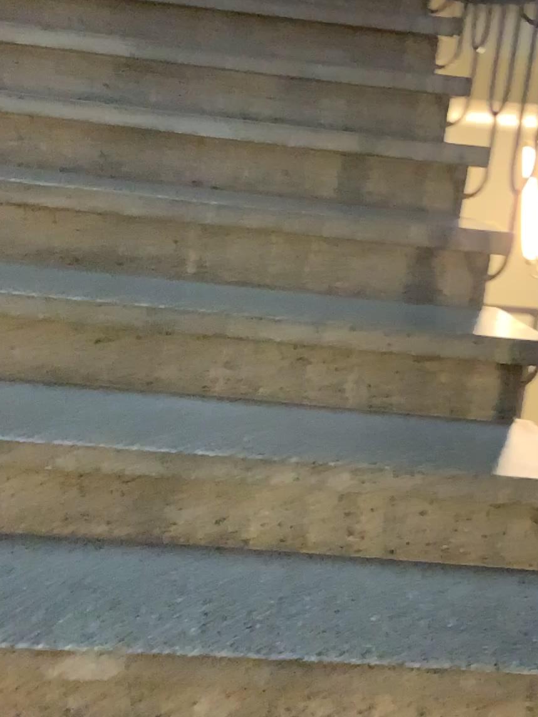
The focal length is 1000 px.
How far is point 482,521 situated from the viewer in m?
1.59

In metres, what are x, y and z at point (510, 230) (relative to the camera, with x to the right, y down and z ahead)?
(0.53, -0.28, 2.19)

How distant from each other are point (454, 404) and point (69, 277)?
0.77 meters

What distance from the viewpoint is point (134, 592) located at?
1.41 meters

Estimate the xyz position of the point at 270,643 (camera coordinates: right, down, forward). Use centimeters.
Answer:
(0, 37, 130)

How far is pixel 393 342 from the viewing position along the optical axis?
5.96 ft

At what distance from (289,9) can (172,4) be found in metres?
0.33

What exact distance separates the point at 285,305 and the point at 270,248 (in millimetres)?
176

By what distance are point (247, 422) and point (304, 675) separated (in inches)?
19.6

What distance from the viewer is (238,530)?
1570mm

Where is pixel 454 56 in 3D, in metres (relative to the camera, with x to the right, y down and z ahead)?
(0.55, -0.90, 3.00)

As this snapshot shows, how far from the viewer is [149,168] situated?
2.30 m

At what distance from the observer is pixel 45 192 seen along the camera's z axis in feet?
6.56

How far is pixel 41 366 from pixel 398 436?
0.64m

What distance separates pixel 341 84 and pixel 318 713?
172 cm

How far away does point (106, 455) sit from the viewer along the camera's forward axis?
4.95 feet

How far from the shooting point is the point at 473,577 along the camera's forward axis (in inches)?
62.0

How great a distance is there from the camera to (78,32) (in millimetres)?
2651
